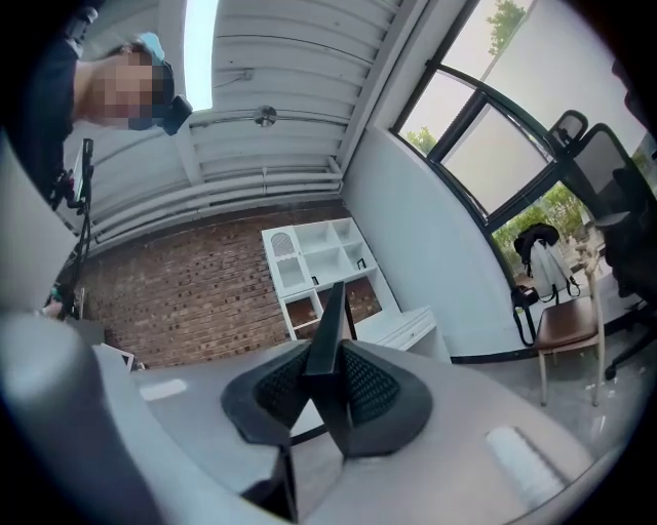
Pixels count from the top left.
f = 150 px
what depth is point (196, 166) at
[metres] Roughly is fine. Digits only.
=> 1.2
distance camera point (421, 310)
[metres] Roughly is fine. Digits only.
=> 1.1
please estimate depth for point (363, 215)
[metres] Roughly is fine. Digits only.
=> 2.0
